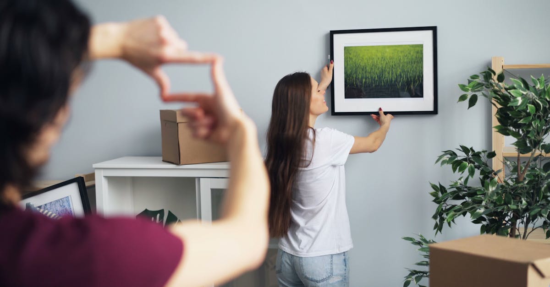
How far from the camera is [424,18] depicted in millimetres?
2434

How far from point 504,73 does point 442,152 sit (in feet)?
1.64

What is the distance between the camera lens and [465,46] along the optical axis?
2.41m

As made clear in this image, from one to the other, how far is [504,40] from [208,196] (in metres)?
1.67

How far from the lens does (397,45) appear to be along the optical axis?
2.45 meters

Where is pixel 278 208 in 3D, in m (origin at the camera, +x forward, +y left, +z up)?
(2.07, -0.02, -0.28)

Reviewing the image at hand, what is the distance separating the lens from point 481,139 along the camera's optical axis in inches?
95.8

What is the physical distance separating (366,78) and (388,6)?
387 mm

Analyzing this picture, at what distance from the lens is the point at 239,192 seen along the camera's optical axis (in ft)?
2.03

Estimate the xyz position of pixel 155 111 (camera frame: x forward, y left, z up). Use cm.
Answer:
(271, 69, 18)

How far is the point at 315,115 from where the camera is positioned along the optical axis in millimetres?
2273

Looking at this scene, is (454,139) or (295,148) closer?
(295,148)

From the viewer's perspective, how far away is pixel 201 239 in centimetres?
57

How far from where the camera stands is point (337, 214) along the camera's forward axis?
214cm

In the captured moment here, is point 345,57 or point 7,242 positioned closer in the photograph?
point 7,242

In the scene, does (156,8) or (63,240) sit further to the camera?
(156,8)

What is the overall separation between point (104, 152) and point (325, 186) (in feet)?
4.63

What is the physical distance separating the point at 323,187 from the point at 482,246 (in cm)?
93

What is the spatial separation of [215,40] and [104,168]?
904mm

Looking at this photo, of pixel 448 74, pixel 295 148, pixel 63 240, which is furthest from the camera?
pixel 448 74

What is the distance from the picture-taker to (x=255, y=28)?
258 centimetres

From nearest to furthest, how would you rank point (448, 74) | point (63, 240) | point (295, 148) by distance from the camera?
1. point (63, 240)
2. point (295, 148)
3. point (448, 74)

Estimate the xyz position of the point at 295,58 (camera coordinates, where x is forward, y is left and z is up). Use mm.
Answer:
(2543, -112, 458)
